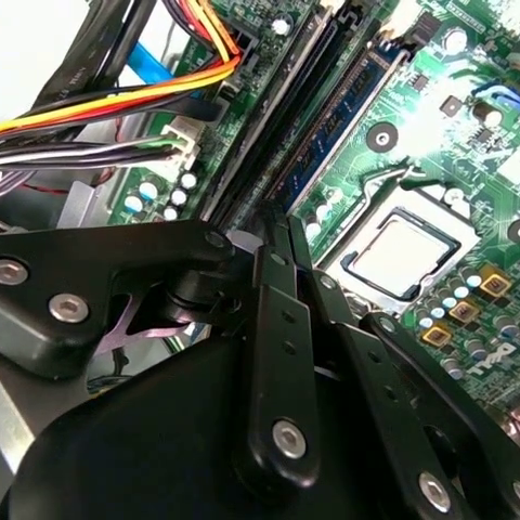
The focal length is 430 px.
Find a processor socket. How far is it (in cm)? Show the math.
Location: (407, 238)
Edge pixels: (356, 293), (441, 202)
Apparent size = √((441 − 356)² + (293 − 202)²) = 125 px
Physical size ≈ 5.4 cm
Distance from the camera = focal length × physical size / apparent size = 430 × 5.4 / 125 = 18.6 cm
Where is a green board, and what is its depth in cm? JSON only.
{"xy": [436, 141], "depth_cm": 16.4}
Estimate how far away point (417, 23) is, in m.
0.128
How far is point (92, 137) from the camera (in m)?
0.189
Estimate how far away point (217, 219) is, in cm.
18.4
